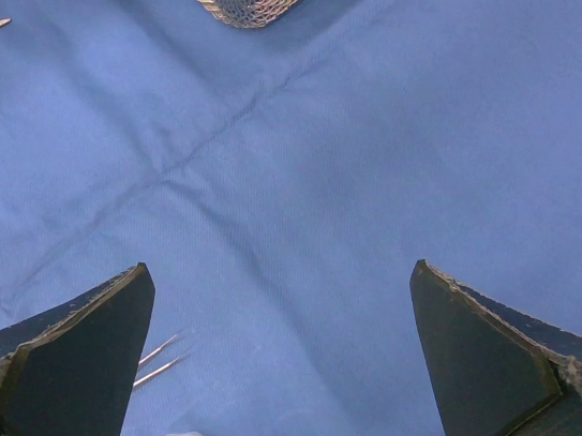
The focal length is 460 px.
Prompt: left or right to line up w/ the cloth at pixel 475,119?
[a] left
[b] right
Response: b

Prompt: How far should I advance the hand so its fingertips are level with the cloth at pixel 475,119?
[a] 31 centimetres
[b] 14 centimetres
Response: b

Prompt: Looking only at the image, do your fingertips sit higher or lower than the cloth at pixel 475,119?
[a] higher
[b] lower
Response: b

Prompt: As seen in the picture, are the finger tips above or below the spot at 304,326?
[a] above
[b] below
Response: a

